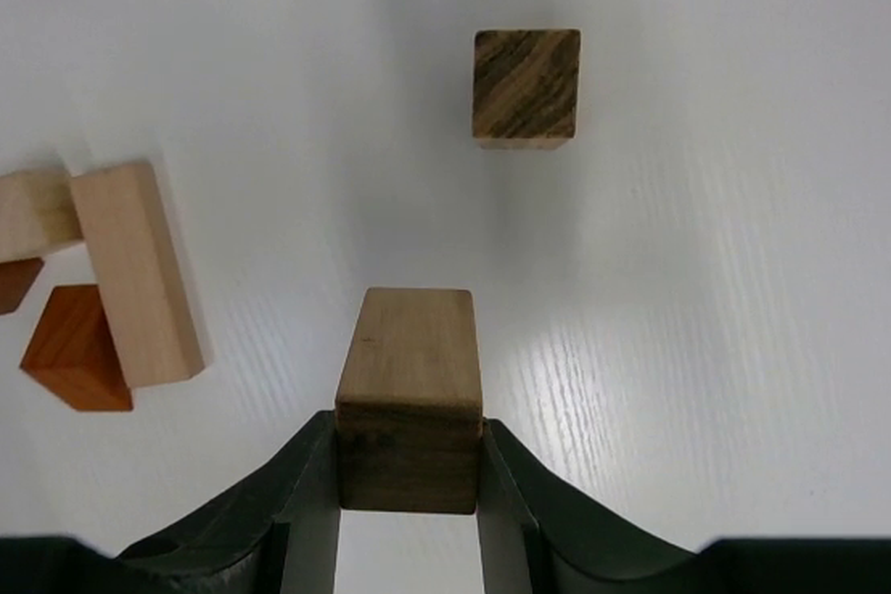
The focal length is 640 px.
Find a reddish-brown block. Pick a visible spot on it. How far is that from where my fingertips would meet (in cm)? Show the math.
Where the fingertips would meet: pixel (405, 431), depth ≈ 14.9 cm
Reddish-brown block: pixel (71, 356), depth ≈ 25.6 cm
Forward = object depth - fingertip depth = 25.6 - 14.9 = 10.7 cm
Right of the fingertips ≈ -13.8 cm
Down from the fingertips ≈ -1.5 cm
Distance = sqrt(forward^2 + right^2 + down^2) = sqrt(10.7^2 + (-13.8)^2 + (-1.5)^2) = 17.5 cm
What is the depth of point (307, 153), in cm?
24.8
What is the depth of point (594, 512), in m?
0.088
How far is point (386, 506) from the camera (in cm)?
13.8
